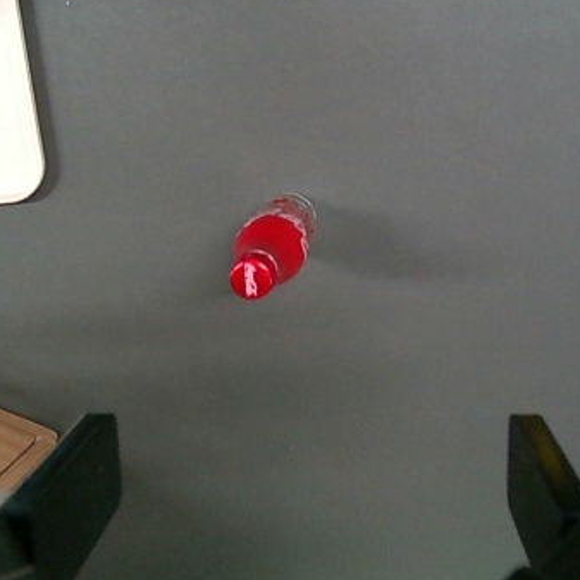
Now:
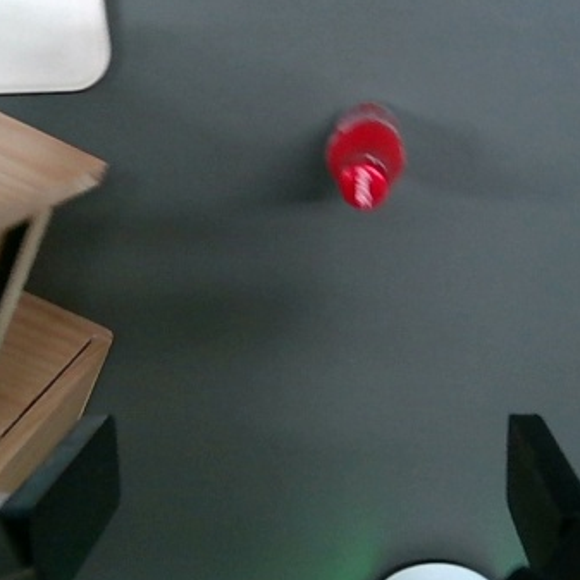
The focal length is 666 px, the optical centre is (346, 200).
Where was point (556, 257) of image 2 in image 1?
[480, 332]
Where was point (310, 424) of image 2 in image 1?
[257, 514]
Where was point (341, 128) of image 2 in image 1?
[246, 224]
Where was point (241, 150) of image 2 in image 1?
[172, 248]
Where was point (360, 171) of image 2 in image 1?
[248, 266]
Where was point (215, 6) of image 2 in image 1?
[140, 117]
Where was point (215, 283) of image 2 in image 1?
[155, 377]
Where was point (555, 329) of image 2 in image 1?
[487, 403]
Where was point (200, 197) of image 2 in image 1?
[136, 294]
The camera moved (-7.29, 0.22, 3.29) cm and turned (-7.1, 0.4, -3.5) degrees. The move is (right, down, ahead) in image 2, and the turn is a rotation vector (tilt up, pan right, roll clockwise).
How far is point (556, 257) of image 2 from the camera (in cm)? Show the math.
In image 1: (480, 332)
Lens distortion: small
With the camera's turn undone = (480, 332) rotated by (7.1, -0.4, 3.5) degrees = (467, 255)
Parallax in x = 467 − 556 = -89 px
Pixels from centre = 467 − 346 = 121 px
Depth = (focal length × move right − pixels from centre × move ahead) / parallax = (666 × (-7.29) − 121 × 3.29) / (-89) = (-4855.14 − 398.09) / (-89) = -5253.23 / (-89) = 59.0 cm
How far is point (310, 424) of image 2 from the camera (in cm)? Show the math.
In image 1: (257, 514)
Lens distortion: small
With the camera's turn undone = (257, 514) rotated by (7.1, -0.4, 3.5) degrees = (241, 413)
Parallax in x = 241 − 310 = -69 px
Pixels from centre = 241 − 346 = -105 px
Depth = (focal length × move right − pixels from centre × move ahead) / parallax = (666 × (-7.29) − (-105) × 3.29) / (-69) = (-4855.14 − (-345.45)) / (-69) = -4509.69 / (-69) = 65.4 cm
